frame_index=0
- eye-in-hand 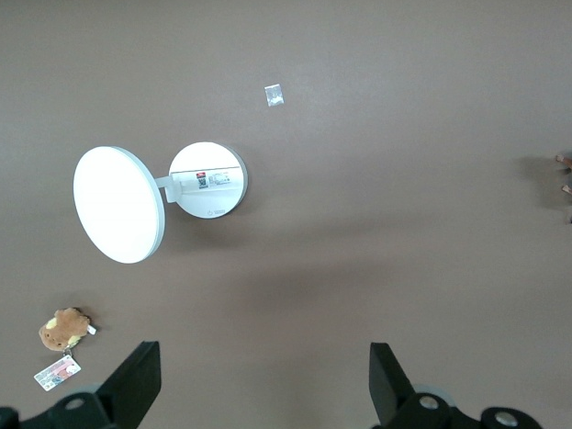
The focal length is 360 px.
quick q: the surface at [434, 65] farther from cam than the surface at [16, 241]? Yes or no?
no
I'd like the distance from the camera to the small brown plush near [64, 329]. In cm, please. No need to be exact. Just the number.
61
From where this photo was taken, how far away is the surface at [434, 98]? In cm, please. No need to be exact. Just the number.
54
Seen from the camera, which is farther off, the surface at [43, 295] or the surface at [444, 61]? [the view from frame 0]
surface at [43, 295]
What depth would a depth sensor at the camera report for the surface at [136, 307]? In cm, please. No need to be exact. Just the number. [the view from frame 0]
62
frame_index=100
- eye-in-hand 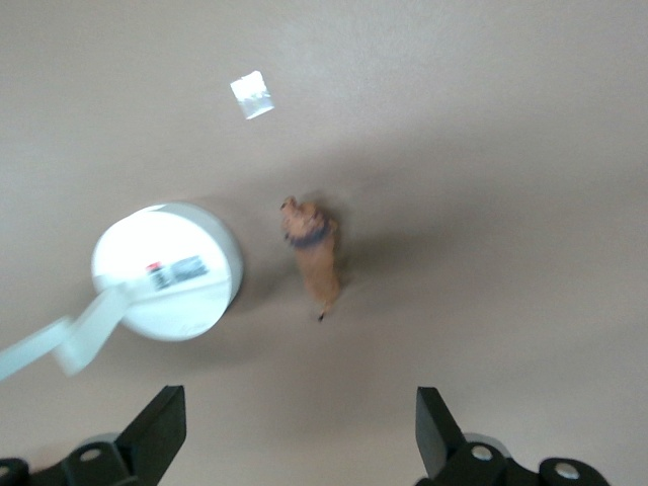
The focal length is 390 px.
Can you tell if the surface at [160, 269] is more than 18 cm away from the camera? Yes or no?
yes
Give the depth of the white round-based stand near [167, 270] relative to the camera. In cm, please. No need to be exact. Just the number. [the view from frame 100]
34
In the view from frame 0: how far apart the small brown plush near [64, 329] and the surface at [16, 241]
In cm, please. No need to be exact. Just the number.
18
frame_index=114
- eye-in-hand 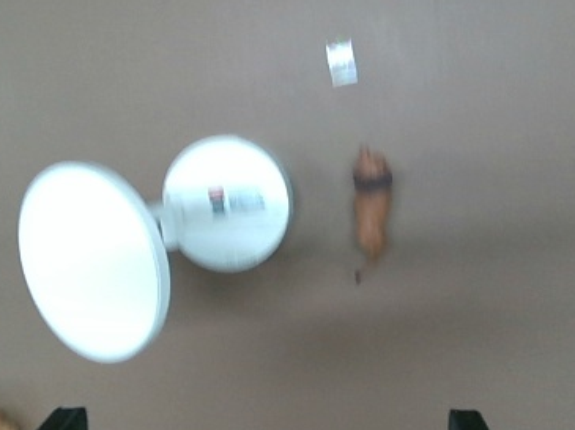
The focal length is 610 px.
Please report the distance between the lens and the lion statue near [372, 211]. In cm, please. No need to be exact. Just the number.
53
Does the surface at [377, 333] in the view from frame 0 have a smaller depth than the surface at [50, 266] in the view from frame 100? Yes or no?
no
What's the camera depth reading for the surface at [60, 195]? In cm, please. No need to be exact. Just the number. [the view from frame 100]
35
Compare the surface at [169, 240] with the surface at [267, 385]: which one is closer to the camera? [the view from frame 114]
surface at [169, 240]
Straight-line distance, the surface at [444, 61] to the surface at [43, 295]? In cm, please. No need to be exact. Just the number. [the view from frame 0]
77
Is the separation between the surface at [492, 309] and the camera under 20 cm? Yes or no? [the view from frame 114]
no
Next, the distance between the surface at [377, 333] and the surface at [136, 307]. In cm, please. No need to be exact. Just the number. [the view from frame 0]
42
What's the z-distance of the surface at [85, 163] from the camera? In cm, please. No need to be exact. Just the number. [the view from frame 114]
60
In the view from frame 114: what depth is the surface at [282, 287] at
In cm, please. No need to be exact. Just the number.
60
